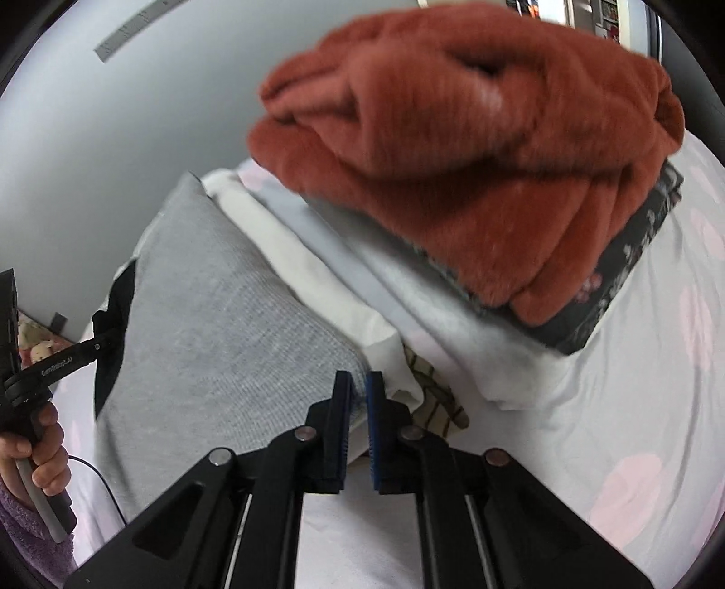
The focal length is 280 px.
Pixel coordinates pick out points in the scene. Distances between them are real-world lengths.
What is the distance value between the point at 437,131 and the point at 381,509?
169 millimetres

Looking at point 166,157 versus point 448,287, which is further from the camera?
point 166,157

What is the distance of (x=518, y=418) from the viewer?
121 mm

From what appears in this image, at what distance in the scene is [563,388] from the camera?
118 millimetres

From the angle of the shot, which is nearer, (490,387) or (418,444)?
(418,444)

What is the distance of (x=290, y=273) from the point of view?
0.152m

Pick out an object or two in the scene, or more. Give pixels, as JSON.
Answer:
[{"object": "dark floral garment", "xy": [609, 273]}, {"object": "rust-red fleece", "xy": [476, 159]}]

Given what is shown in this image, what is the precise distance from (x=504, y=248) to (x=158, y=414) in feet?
0.701

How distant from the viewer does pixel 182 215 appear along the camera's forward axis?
0.599 feet

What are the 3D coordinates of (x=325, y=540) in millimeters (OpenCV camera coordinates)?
(-19, 135, 116)

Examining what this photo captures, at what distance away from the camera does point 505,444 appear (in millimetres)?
117

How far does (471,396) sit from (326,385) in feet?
0.252

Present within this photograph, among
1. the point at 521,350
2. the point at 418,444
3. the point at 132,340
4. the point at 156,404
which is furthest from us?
the point at 132,340

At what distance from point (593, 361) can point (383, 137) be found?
0.159 m

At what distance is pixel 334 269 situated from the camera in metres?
0.197

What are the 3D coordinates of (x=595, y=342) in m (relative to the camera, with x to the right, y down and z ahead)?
(0.140, 0.021, 0.119)

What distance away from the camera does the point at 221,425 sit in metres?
0.127

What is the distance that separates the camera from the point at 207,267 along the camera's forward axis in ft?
0.506
